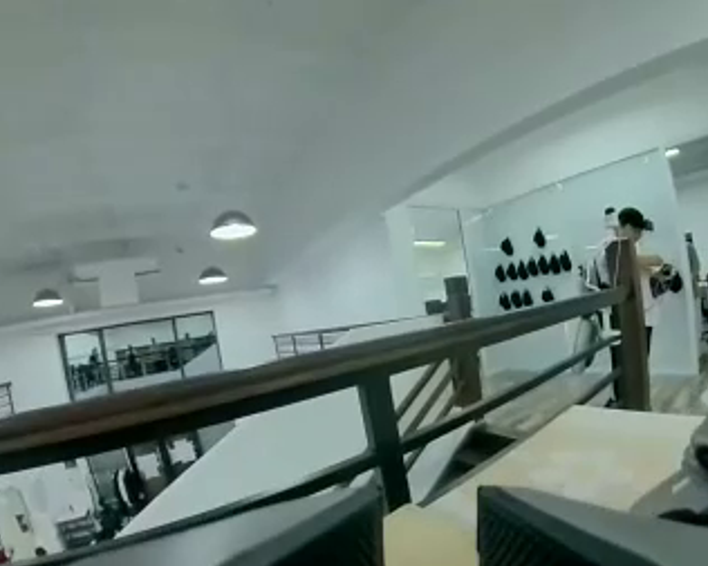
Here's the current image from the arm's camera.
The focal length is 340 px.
what is distance of the spot at (189, 361) to the camera
(in feet) Tell me briefly.
Answer:
Around 17.4 ft.
Is the spot at (682, 184) less than 6 ft away from where the picture was taken? (yes/no)
Answer:
No
How far is the spot at (319, 119) from me, looking through this camera (feet)? Tell me briefly.
Answer:
Estimated at 11.9 ft.
how far between the spot at (532, 195) and the spot at (319, 119)
(in feet) Tell me briefly.
Answer:
They're about 8.7 ft apart.
How far is it from the spot at (355, 184) over to the spot at (189, 361) (feet)? Tell me briefly.
Answer:
roughly 13.1 ft
How far is the spot at (623, 450) to the spot at (682, 184) (feet)? Tell me briefly.
Answer:
The distance is about 14.5 ft.
